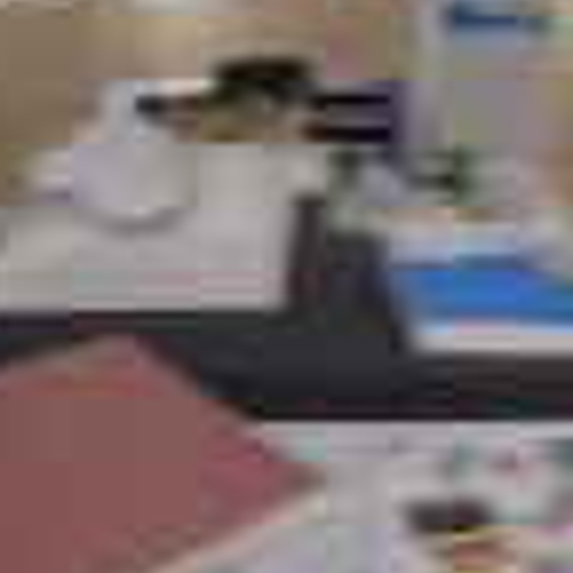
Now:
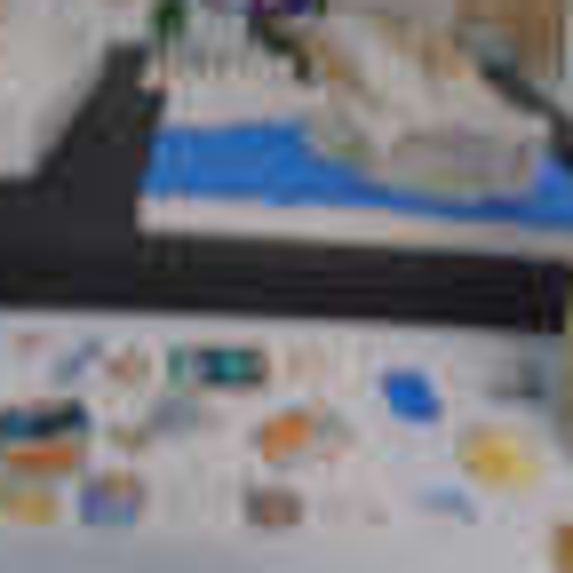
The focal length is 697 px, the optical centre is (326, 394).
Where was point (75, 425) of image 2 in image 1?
[482, 518]
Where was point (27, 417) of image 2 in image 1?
[436, 513]
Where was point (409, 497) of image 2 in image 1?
out of view
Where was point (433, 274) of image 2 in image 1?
out of view
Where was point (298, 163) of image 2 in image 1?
[541, 287]
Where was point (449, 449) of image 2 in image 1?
out of view
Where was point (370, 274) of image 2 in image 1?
out of view
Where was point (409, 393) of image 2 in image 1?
out of view
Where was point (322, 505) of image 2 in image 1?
out of view
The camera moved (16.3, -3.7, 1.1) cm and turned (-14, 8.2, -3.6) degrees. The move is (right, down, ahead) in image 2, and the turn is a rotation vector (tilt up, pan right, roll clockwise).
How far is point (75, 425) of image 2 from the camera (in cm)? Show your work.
In image 1: (482, 518)
Lens distortion: too large to triangulate
Depth by eye ~ 35.3 cm
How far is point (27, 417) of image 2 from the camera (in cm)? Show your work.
In image 1: (436, 513)
Lens distortion: too large to triangulate
Depth by eye ~ 35.0 cm
